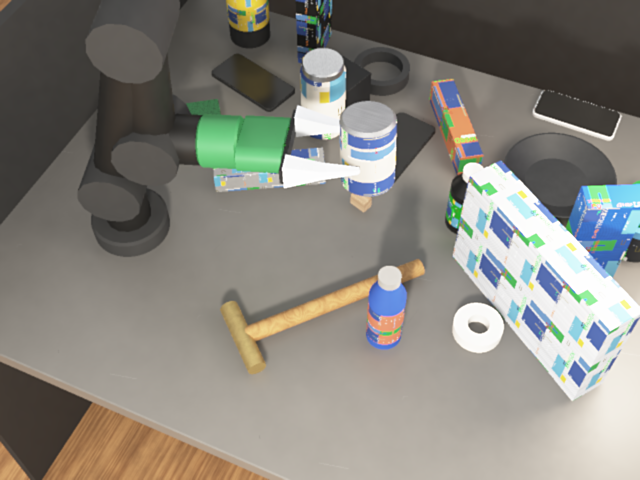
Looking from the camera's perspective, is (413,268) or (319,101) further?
(319,101)

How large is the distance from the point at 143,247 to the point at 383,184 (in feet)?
1.297

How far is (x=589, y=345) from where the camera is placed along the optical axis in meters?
1.054

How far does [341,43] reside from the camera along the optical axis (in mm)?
1585

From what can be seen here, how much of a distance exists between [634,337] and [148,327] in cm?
69.8

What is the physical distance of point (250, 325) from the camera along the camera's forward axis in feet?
3.942

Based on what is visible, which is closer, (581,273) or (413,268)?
(581,273)

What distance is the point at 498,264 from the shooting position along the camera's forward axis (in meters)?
1.176

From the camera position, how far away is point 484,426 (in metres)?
1.134

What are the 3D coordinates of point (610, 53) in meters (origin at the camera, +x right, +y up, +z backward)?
(0.606, 0.389, -1.769)

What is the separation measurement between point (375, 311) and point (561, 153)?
49.1 cm

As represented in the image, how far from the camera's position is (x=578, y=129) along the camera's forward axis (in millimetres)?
1445

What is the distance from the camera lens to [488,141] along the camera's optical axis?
1.437 meters

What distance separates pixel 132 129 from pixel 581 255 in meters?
0.596

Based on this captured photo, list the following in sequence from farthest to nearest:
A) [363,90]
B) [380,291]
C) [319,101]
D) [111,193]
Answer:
1. [363,90]
2. [319,101]
3. [111,193]
4. [380,291]

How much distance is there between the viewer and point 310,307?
3.989ft

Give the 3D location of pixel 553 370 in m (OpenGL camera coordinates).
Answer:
(0.320, -0.179, -1.164)

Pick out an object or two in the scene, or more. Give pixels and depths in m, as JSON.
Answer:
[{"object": "can", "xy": [368, 147], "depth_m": 1.077}, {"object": "hammer", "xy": [297, 315], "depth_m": 1.210}]
